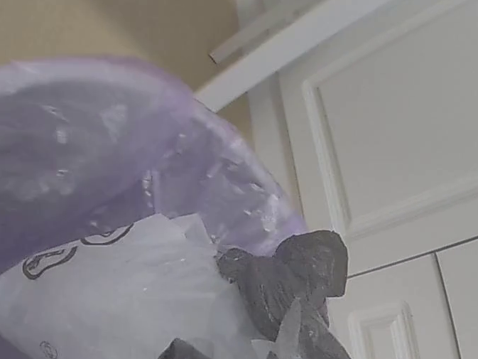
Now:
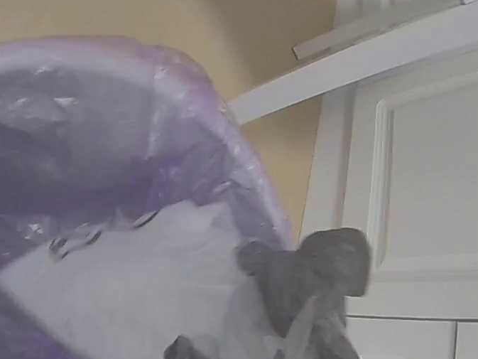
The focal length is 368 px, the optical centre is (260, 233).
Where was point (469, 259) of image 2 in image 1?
[427, 195]
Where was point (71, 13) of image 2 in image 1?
[0, 63]
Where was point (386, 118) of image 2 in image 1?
[314, 95]
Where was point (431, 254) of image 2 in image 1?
[392, 202]
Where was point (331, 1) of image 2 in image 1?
[231, 3]
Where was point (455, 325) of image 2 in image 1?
[434, 255]
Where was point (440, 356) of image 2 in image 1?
[430, 287]
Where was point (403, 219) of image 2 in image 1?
[357, 179]
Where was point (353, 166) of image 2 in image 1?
[296, 147]
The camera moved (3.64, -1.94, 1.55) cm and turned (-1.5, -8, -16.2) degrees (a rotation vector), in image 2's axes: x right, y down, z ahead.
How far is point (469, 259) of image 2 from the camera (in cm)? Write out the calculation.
In image 1: (427, 195)
Lens distortion: too large to triangulate
Depth by eye: about 39.6 cm
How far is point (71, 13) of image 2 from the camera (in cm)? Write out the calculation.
In image 1: (0, 63)
Lens distortion: too large to triangulate
Depth by eye: about 35.1 cm
